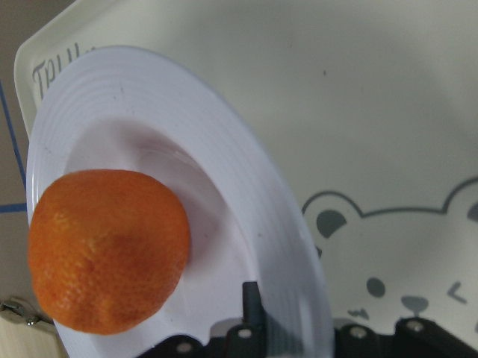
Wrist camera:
### Grasp planning: width of the orange at (108, 236) (cm)? Digits only.
6.8

### Depth reading at the orange at (108, 236) (cm)? Digits only.
12.9

